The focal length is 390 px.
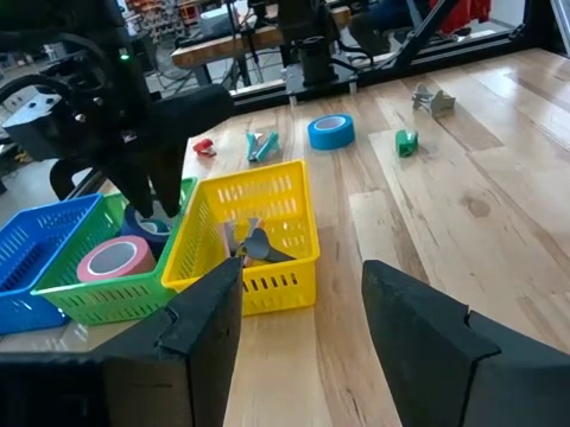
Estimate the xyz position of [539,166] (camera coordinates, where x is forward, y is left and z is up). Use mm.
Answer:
(385, -250, 46)

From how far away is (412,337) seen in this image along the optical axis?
7.8cm

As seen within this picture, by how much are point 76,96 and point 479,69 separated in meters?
0.63

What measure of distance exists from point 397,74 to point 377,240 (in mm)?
458

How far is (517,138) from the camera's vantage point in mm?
439

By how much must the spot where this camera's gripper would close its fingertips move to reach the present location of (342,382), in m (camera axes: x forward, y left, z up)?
(0.132, -0.030, -0.086)

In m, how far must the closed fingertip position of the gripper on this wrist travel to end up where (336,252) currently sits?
0.24

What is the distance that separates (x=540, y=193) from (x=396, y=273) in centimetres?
32.7

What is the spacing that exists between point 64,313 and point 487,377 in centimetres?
35.6

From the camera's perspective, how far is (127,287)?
285mm

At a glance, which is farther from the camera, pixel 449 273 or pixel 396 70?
pixel 396 70

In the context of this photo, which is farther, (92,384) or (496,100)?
(496,100)

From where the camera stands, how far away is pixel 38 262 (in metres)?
0.43

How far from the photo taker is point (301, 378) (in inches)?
9.80

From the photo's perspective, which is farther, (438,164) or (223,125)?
(223,125)

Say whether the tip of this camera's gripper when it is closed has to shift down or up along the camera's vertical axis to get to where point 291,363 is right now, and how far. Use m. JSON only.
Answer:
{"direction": "down", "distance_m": 0.082}

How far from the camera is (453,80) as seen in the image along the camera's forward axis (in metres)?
0.63

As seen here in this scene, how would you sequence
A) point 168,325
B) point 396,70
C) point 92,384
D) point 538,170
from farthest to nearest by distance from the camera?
point 396,70, point 538,170, point 168,325, point 92,384

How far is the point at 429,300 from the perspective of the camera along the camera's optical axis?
0.08 metres

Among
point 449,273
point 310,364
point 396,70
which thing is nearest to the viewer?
point 310,364

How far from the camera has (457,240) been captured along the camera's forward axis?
0.32 m

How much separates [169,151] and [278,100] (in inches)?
17.46

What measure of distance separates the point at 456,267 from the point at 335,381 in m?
0.13

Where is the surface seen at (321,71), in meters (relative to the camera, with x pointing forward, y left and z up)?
(0.691, -0.064, 0.254)

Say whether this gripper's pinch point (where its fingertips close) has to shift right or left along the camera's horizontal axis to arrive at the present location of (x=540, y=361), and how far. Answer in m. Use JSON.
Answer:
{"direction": "right", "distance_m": 0.032}

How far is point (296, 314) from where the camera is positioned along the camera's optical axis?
0.29 metres

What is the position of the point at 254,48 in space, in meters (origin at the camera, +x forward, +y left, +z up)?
(1.661, 0.133, 0.717)
